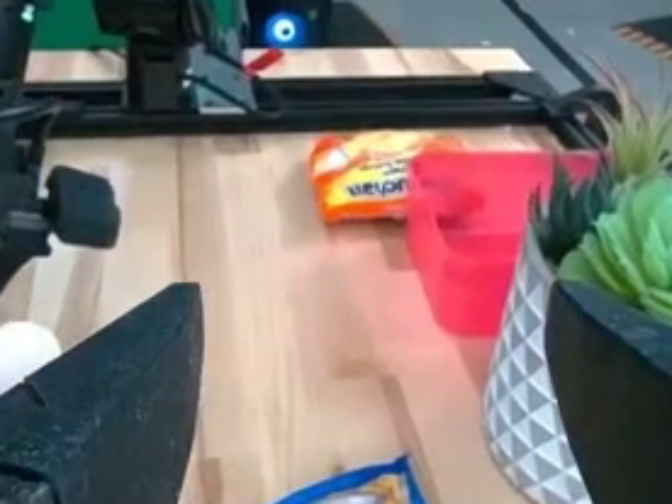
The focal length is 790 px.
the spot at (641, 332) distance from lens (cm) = 9.0
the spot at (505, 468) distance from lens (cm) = 42.3
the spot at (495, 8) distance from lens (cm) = 358.7
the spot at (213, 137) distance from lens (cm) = 69.4
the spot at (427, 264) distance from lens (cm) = 53.3
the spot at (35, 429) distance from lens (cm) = 6.6
